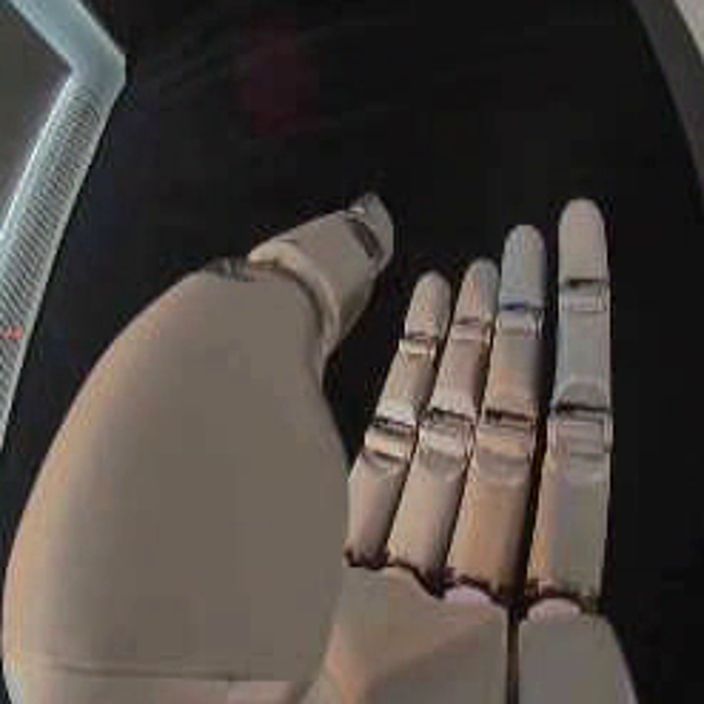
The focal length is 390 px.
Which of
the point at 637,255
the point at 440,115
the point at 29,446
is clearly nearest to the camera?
the point at 637,255

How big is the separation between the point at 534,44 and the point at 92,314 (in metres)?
1.17

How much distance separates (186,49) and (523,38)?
1034 mm

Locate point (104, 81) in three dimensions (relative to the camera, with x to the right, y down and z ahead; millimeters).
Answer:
(-939, -849, 1151)

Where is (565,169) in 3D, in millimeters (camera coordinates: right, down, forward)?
(361, -237, 569)

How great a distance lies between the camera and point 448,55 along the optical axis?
69.6 cm

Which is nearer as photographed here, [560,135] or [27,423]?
[560,135]

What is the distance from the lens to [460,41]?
696 mm

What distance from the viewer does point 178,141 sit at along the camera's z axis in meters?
0.94

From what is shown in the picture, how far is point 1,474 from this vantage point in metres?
0.90

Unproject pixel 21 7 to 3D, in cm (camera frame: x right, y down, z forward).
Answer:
(-113.1, -98.6, 81.4)

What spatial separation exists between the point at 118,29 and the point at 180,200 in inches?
36.10

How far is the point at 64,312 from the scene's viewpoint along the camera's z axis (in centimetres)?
94.8

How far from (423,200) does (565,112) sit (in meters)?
0.30

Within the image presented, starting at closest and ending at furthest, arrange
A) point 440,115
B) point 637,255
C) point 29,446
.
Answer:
point 637,255, point 440,115, point 29,446

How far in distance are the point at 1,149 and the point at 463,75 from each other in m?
1.40

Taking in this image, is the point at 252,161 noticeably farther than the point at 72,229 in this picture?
No

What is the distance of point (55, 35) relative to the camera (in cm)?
94.8

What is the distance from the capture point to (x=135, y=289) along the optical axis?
844mm

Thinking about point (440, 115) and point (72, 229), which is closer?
point (440, 115)

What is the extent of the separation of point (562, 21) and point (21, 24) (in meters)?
1.66

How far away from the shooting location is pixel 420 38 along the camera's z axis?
732 millimetres

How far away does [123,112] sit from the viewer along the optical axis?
112.0 centimetres
